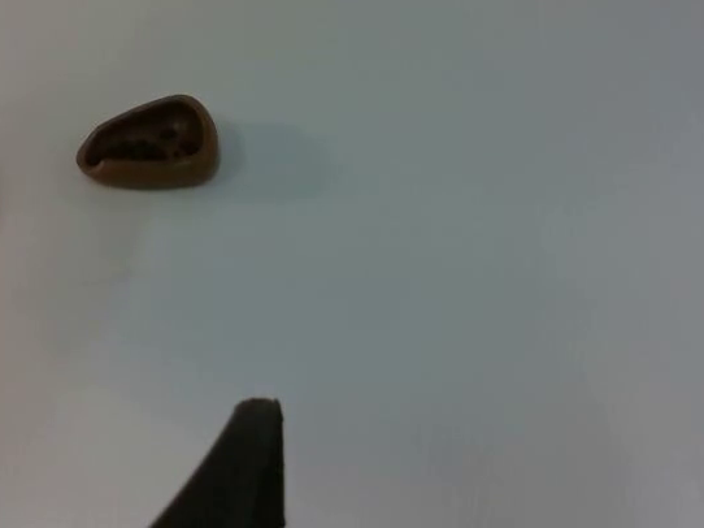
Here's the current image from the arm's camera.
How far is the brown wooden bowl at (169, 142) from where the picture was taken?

53.2 centimeters

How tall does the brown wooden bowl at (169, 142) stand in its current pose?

3.6 centimeters

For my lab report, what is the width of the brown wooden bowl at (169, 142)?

5.8 centimeters

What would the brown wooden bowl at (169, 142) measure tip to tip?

9.3 centimeters

